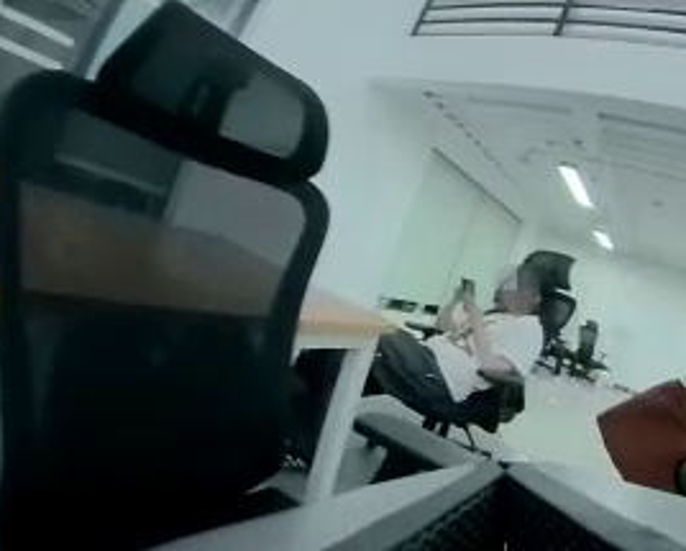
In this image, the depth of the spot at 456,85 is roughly 2.82 metres.
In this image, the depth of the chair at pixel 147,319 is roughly 0.52 metres.
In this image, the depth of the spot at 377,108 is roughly 3.55 metres.
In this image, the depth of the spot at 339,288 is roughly 3.90 metres.
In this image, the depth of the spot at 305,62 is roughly 3.01 metres.
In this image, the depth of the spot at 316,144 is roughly 0.63 metres.
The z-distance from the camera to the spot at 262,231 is 0.64 metres.
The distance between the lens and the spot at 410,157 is 4.01 metres.
